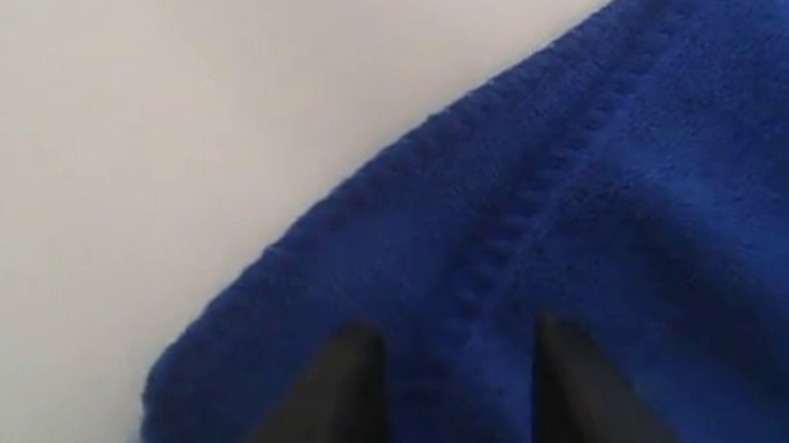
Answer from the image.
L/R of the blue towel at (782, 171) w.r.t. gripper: right
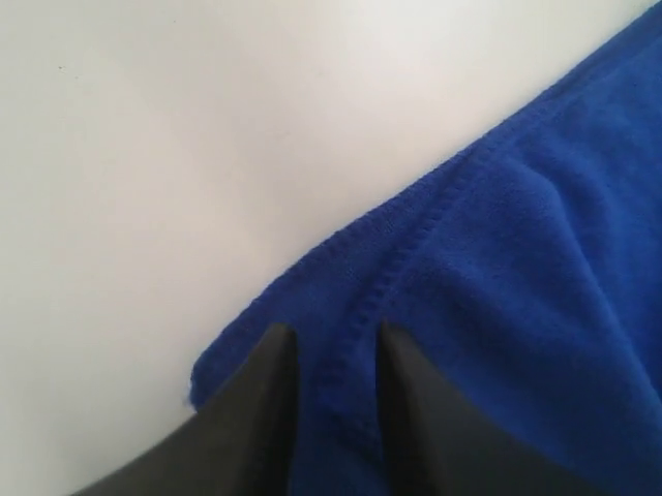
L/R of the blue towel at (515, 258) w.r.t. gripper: right
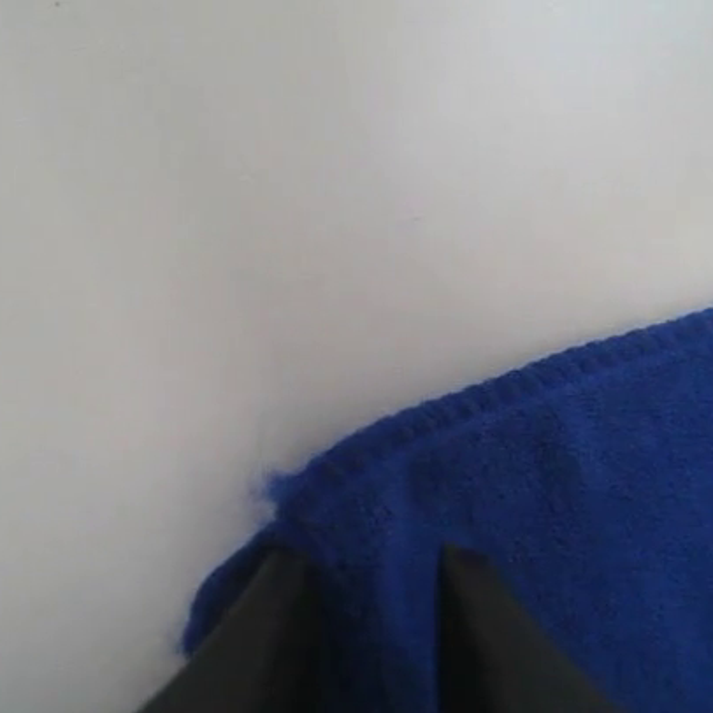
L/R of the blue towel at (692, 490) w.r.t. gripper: right
